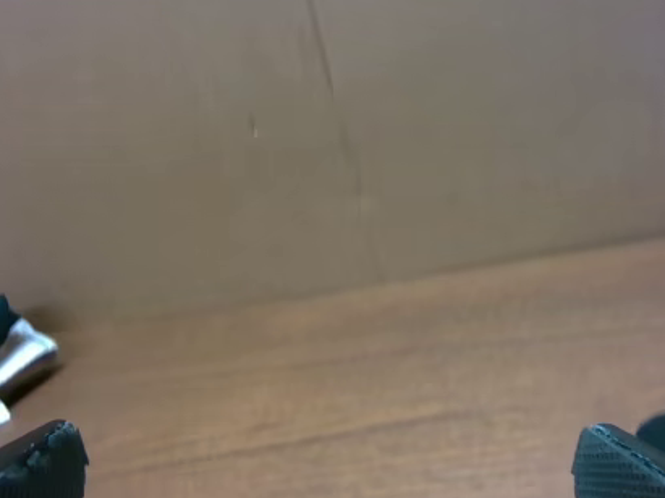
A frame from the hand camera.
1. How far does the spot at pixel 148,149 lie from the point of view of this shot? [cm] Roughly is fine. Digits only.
64
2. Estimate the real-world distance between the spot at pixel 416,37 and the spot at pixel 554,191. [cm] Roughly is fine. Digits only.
22
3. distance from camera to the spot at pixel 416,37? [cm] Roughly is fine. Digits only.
53
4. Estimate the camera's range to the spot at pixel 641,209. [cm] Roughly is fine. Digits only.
57
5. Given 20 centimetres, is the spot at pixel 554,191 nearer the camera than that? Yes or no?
no
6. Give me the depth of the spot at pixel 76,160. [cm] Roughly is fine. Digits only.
66
